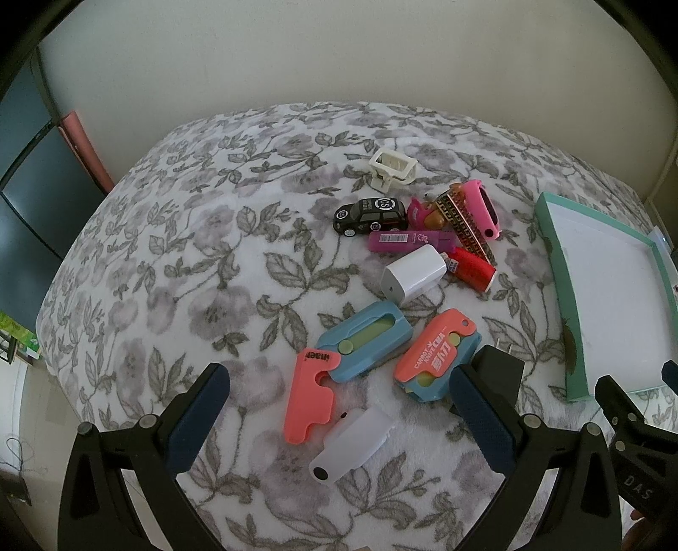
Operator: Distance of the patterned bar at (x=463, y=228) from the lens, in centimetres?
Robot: About 20.2 centimetres
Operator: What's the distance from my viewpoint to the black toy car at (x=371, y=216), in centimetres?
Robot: About 23.6 centimetres
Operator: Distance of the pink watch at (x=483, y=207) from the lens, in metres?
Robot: About 0.197 metres
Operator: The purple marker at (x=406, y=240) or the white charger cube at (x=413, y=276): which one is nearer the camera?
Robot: The white charger cube
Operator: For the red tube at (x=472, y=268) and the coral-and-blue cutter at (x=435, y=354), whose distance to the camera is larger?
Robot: The red tube
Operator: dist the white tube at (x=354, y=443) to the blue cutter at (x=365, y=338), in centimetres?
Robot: About 7.9 centimetres
